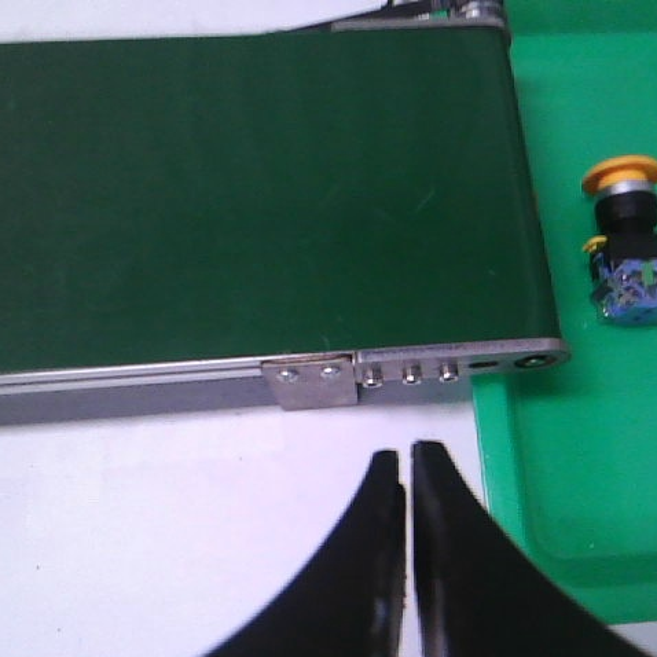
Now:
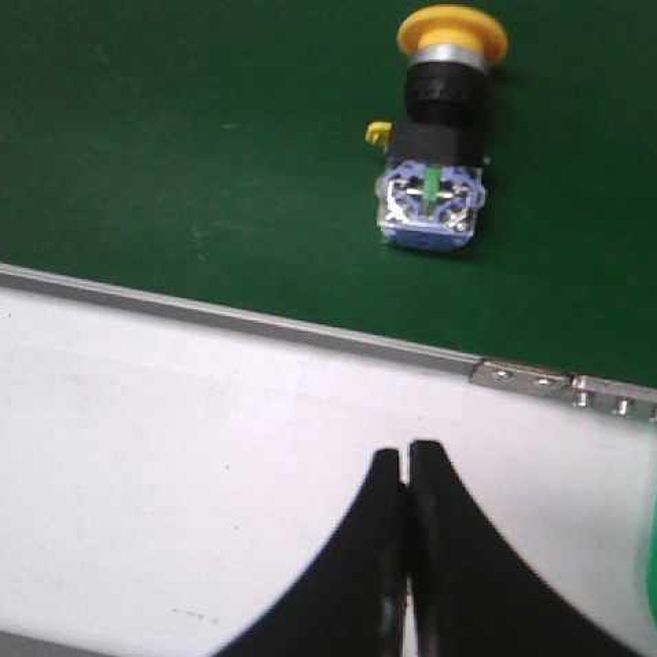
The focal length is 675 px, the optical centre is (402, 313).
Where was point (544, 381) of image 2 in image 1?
[329, 369]
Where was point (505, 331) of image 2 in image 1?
[275, 329]
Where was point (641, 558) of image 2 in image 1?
hidden
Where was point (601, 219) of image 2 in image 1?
[345, 207]
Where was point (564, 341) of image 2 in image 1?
[335, 324]
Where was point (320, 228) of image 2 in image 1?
[67, 276]
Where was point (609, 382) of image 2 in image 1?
[383, 350]
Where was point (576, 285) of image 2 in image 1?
[335, 270]
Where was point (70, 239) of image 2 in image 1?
out of view
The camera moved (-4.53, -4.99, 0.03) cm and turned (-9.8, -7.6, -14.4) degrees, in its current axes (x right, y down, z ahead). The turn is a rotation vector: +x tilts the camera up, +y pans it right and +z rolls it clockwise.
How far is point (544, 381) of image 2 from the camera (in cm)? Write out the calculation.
Match in image 1: (329, 369)
Lens distortion: small
With the camera's turn undone = (329, 369) rotated by (9.8, 7.6, 14.4) degrees = (421, 246)
Disparity in y = 246 - 381 = -135 px
Pixels from centre = 246 - 313 = -67 px
Depth = (focal length * move down - pixels from centre * move ahead) / disparity = (675 * (-4.99) - (-67) * 0.03) / (-135) = (-3368.25 - (-2.01)) / (-135) = -3366.24 / (-135) = 24.9 cm
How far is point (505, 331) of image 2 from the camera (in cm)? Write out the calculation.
Match in image 1: (275, 329)
Lens distortion: small
With the camera's turn undone = (275, 329) rotated by (9.8, 7.6, 14.4) degrees = (379, 194)
Disparity in y = 194 - 331 = -137 px
Pixels from centre = 194 - 313 = -119 px
Depth = (focal length * move down - pixels from centre * move ahead) / disparity = (675 * (-4.99) - (-119) * 0.03) / (-137) = (-3368.25 - (-3.57)) / (-137) = -3364.68 / (-137) = 24.6 cm
